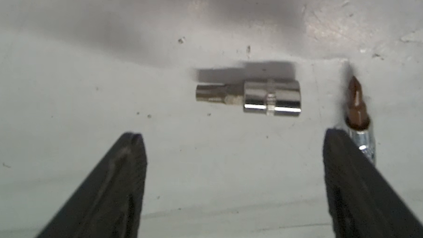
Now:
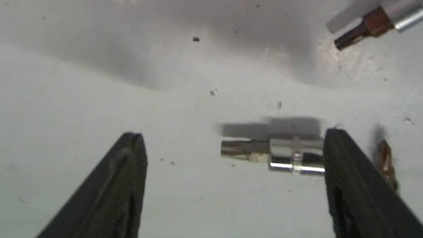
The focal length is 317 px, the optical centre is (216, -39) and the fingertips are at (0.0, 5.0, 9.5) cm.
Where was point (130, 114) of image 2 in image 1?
[101, 68]
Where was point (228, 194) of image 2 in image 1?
[207, 143]
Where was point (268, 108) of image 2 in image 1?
[238, 53]
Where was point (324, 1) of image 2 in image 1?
out of view
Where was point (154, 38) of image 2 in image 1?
out of view
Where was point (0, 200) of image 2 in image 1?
out of view
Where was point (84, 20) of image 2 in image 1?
out of view
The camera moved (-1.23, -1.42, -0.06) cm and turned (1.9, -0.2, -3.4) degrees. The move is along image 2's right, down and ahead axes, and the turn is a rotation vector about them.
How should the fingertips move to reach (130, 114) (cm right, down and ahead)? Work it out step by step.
Same point in image 1: (101, 68)
Lens distortion: small
With the camera's turn undone = (101, 68) rotated by (-1.9, 0.2, 3.4) degrees = (94, 73)
Shift in y = 73 - 114 = -41 px
Pixels from centre = 73 - (-39) = 112 px
Depth = (focal length * move down - pixels from centre * move ahead) / shift = (317 * (-1.42) - 112 * (-0.06)) / (-41) = (-450.14 - (-6.72)) / (-41) = -443.42 / (-41) = 10.8 cm
Right of the camera ≈ -2.9 cm
Down from the camera ≈ 4.9 cm
From the fingertips = (right, down, depth) - fingertips = (-2.9, 4.9, 10.8) - (0.0, 5.0, 9.5) = (-2.9, -0.1, 1.3) cm
Between the fingers? maybe
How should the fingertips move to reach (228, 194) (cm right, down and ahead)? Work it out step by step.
Same point in image 1: (207, 143)
Lens distortion: small, but non-square pixels can throw off triangulation
Depth by eye ≈ 12.9 cm
Right of the camera ≈ 0.5 cm
Down from the camera ≈ 8.9 cm
From the fingertips = (right, down, depth) - fingertips = (0.5, 8.9, 12.9) - (0.0, 5.0, 9.5) = (0.5, 3.9, 3.4) cm
Between the fingers? no
